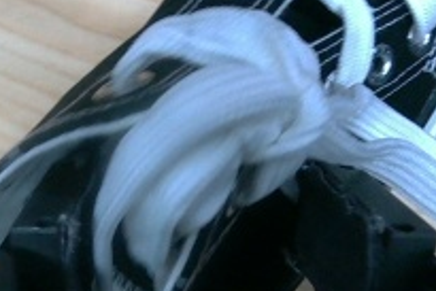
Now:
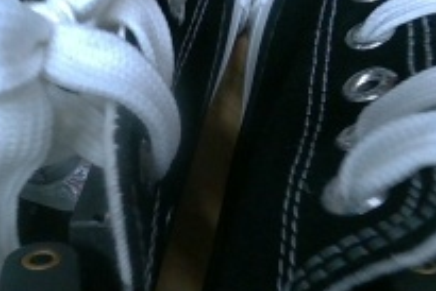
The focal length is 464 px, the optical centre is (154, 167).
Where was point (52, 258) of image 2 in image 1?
on the gripper
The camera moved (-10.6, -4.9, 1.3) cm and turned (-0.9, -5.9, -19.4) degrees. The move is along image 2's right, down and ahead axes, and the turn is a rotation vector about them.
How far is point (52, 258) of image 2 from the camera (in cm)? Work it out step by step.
Same point in image 1: it moves with the camera, so can't triangulate
Depth by eye ≈ 7.1 cm
